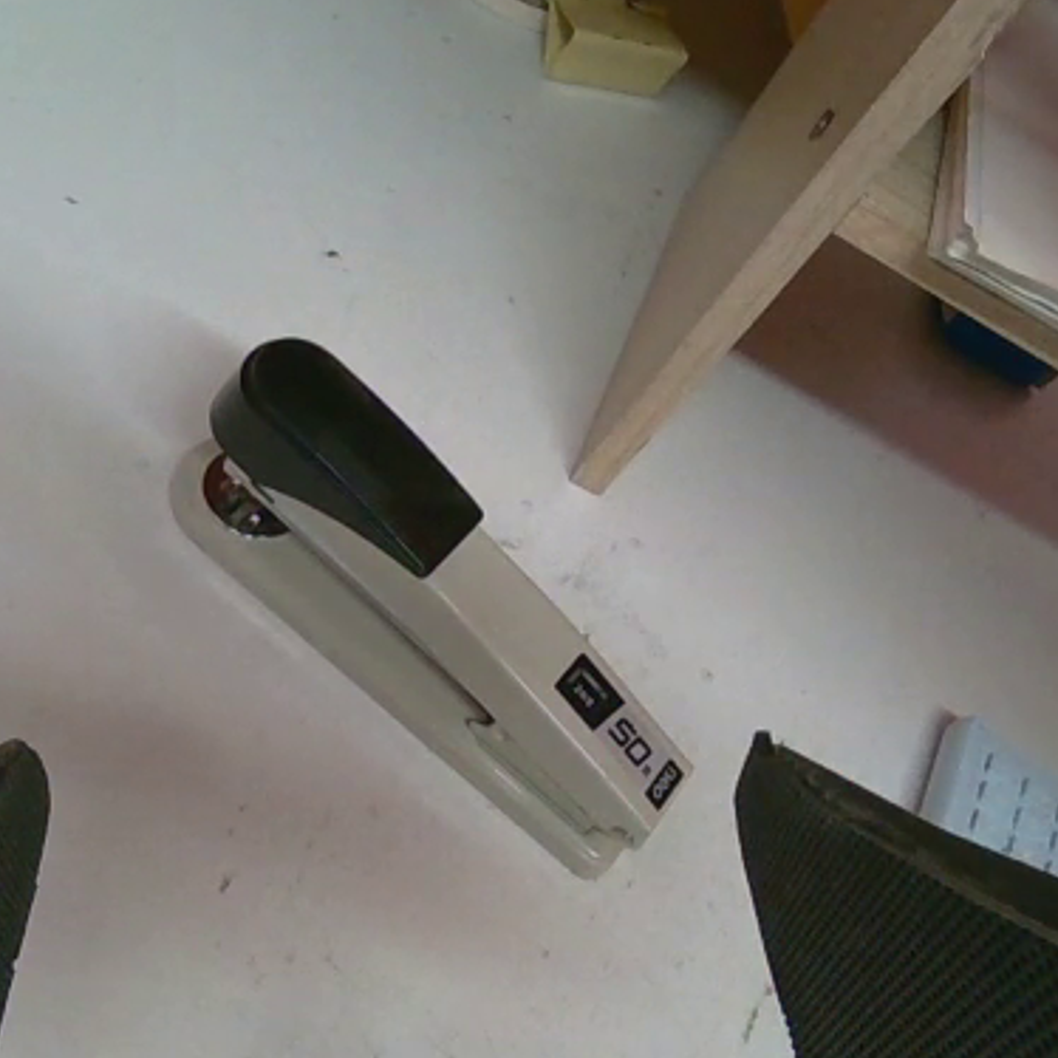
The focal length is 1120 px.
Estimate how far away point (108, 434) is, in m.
0.294
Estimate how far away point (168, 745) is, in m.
0.262
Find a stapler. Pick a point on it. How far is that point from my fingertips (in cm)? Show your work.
Where the fingertips would meet: pixel (388, 767), depth ≈ 14.9 cm
Stapler: pixel (318, 499), depth ≈ 25.1 cm
Ahead = object depth - fingertip depth = 25.1 - 14.9 = 10.2 cm
Right of the fingertips ≈ -1.7 cm
Down from the fingertips ≈ -4.8 cm
Total distance = √(ahead² + right² + down²) = √(10.2² + (-1.7)² + (-4.8)²) = 11.4 cm
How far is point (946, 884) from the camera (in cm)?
9.1
